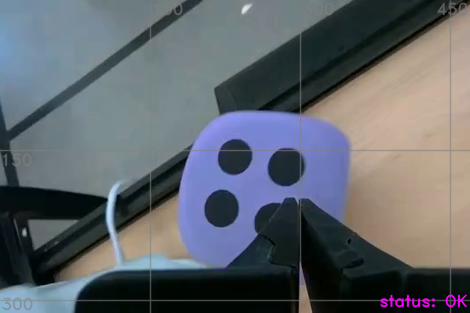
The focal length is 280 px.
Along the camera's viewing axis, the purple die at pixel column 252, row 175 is 13.5 cm out.
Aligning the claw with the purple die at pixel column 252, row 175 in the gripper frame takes 1.9 cm left and 0.2 cm up.
